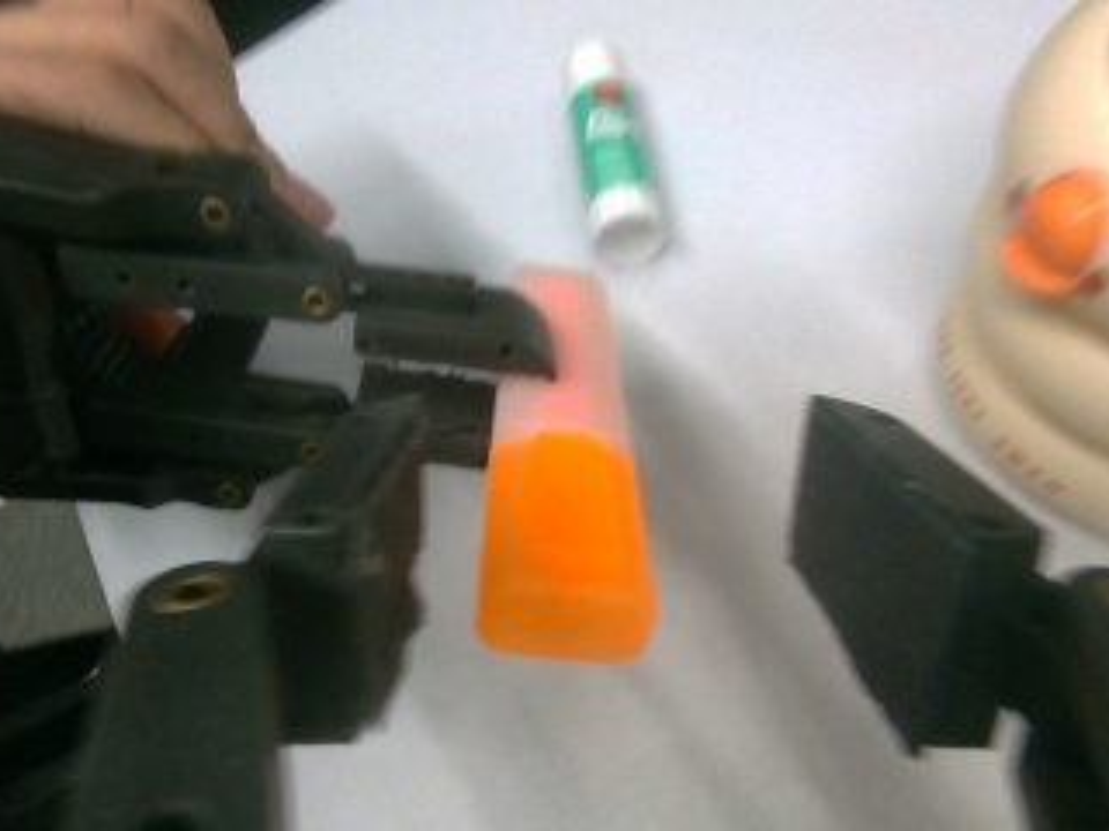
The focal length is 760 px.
Suppose the bright orange cap at pixel (x=1065, y=219) leans over sideways onto the orange marker at pixel (x=566, y=607). Which side of the bright orange cap at pixel (x=1065, y=219) should be propped, left or right, camera's view?
left
Pulling a blind down over this picture from the top, which disappears first: the orange marker at pixel (x=566, y=607) or the bright orange cap at pixel (x=1065, y=219)?
the bright orange cap
Pulling a string tight with the bright orange cap at pixel (x=1065, y=219) as the anchor and the orange marker at pixel (x=566, y=607) as the far end, which way does it stretch in the image, right or left?
left
